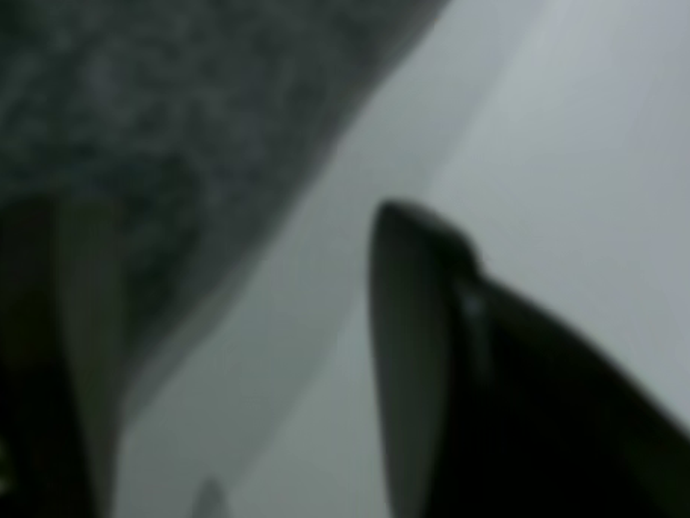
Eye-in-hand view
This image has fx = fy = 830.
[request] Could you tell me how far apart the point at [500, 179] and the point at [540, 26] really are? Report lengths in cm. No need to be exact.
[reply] 4
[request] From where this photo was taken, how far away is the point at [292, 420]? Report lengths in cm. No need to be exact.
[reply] 18
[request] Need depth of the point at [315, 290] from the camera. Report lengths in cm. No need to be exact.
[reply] 18
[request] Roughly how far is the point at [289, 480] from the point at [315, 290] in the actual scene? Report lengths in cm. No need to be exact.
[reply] 4
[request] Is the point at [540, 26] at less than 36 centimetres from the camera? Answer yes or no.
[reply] Yes
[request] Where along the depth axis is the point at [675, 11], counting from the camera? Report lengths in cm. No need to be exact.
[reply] 20
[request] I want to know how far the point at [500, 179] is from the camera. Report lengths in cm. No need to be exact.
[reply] 19
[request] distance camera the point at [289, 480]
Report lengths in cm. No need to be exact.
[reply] 18
